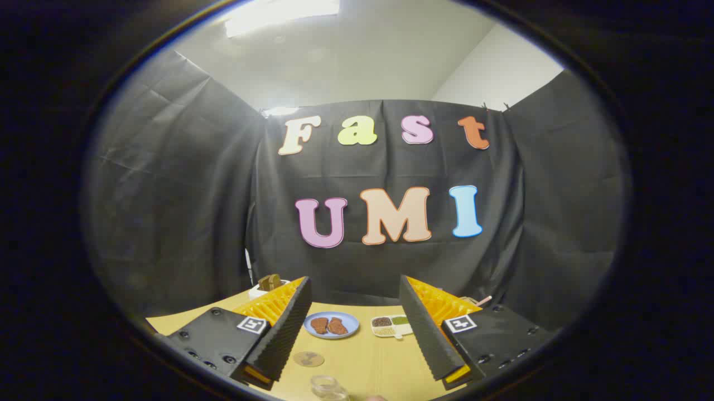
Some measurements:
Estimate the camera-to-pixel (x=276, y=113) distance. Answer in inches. 44.1
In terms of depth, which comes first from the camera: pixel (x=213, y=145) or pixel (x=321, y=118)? pixel (x=213, y=145)
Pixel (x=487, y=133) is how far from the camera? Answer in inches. 31.0
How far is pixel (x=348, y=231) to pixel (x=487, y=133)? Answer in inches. 40.1
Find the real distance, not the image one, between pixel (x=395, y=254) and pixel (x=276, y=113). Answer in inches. 54.6
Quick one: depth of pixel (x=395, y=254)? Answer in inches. 32.7
